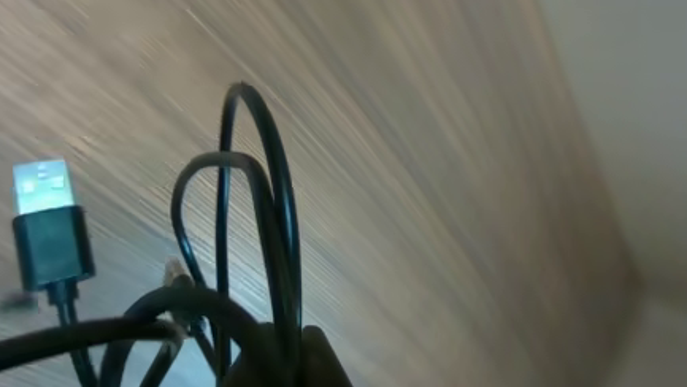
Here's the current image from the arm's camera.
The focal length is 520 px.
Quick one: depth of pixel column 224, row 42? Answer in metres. 0.291 m
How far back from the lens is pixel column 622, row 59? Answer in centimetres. 52.1 cm
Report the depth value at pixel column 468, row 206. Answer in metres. 0.503 m
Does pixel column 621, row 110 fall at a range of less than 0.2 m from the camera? No
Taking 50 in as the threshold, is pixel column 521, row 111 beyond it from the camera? No
